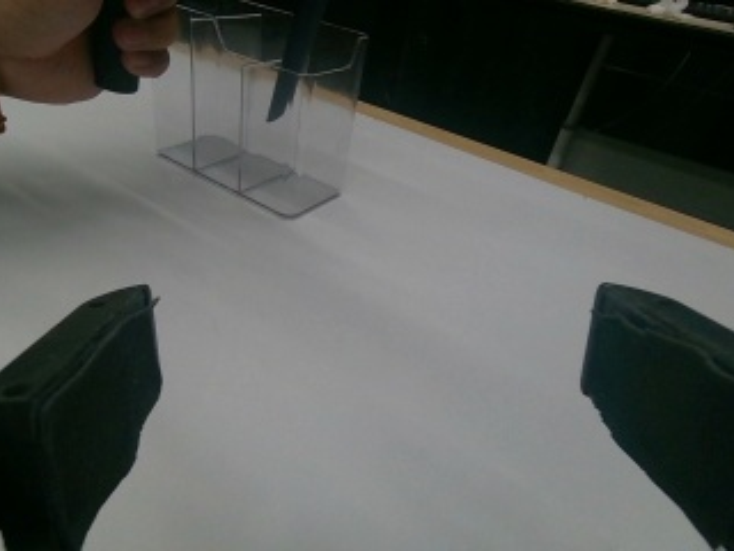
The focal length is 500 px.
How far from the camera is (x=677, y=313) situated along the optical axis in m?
0.083

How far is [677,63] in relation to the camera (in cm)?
149.0

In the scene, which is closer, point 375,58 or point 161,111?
point 161,111

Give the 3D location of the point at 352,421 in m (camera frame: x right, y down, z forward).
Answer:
(-0.006, 0.056, 0.192)

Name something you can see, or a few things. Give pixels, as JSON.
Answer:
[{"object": "clear plastic holder", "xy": [264, 127]}]

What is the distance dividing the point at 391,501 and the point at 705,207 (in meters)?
1.775

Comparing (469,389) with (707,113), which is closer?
(469,389)

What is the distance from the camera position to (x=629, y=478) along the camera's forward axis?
0.197 meters

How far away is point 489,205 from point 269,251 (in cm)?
17.8

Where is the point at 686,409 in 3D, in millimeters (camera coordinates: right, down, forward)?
(45, 19, 74)

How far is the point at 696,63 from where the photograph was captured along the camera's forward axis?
1484 millimetres

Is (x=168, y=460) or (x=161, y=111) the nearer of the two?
(x=168, y=460)

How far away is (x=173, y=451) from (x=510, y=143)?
1.686m

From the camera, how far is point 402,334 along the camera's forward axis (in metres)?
0.239

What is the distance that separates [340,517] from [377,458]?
1.08 inches

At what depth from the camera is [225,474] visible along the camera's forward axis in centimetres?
16.3

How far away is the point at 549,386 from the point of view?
9.05 inches

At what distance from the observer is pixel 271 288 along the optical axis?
0.248 m
